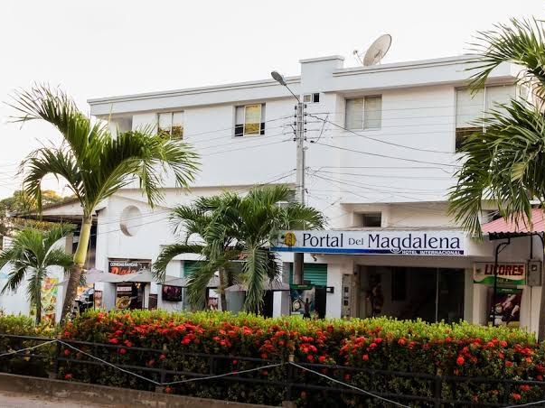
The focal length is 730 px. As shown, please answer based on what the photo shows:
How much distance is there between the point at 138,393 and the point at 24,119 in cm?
463

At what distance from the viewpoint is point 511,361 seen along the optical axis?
823cm

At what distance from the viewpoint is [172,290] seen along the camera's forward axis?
87.6ft

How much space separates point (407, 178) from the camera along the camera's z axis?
73.4 feet

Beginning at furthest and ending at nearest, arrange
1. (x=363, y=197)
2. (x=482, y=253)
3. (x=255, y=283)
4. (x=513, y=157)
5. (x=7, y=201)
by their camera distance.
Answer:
(x=7, y=201)
(x=363, y=197)
(x=482, y=253)
(x=255, y=283)
(x=513, y=157)

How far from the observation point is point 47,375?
12.1 metres

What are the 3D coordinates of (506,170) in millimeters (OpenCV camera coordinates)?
(2607, -378, 8114)

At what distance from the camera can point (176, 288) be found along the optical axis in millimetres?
26734

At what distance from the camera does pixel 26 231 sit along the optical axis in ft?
63.2

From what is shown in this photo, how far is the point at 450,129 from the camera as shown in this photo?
71.7 ft

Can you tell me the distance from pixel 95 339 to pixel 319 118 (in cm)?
1386

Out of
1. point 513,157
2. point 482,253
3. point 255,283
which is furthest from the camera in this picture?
point 482,253

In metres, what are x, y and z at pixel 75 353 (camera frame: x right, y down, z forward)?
(-3.11, 2.36, 11.62)

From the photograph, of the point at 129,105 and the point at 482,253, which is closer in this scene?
the point at 482,253

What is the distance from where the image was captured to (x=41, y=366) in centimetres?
1216

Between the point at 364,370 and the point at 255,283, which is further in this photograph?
the point at 255,283

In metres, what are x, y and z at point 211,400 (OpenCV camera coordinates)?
(-0.84, 2.70, 10.07)

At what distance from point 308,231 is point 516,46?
379 inches

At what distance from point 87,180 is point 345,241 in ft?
28.3

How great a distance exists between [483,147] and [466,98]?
13.6 meters

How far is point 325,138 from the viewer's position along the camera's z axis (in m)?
23.7

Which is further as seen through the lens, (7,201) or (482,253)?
(7,201)

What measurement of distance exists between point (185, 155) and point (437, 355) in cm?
563
